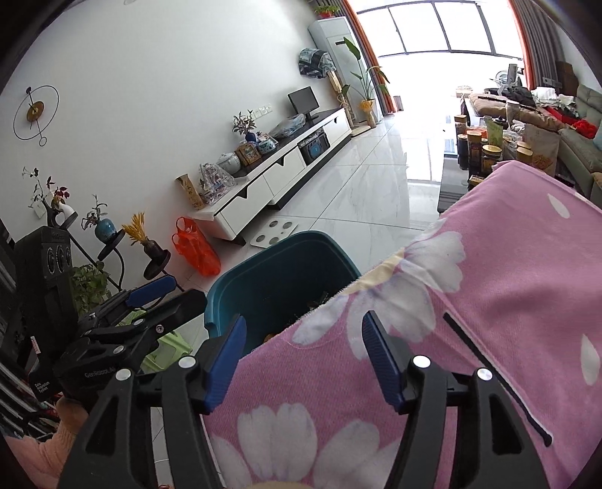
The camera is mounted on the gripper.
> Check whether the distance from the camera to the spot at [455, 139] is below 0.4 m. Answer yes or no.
No
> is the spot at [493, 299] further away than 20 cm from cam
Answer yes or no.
No
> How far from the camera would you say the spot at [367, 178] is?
1.662 m
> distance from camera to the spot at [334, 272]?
0.292 m
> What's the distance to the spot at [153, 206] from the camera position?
1.314 m
